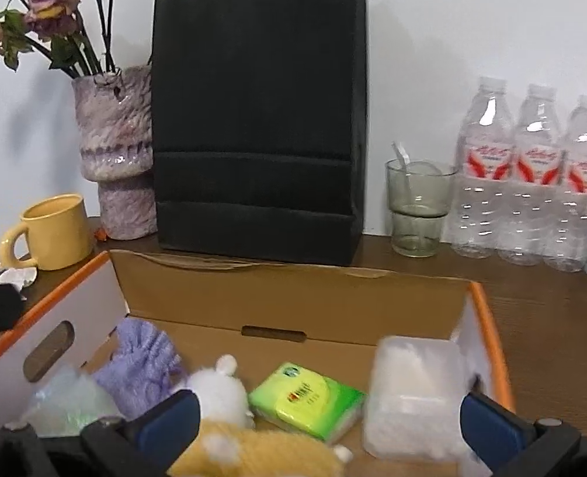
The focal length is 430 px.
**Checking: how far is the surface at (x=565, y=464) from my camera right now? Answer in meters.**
roughly 0.065 m

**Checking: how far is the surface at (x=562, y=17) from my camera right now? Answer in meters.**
roughly 0.412 m

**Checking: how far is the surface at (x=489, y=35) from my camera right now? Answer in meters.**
roughly 0.457 m

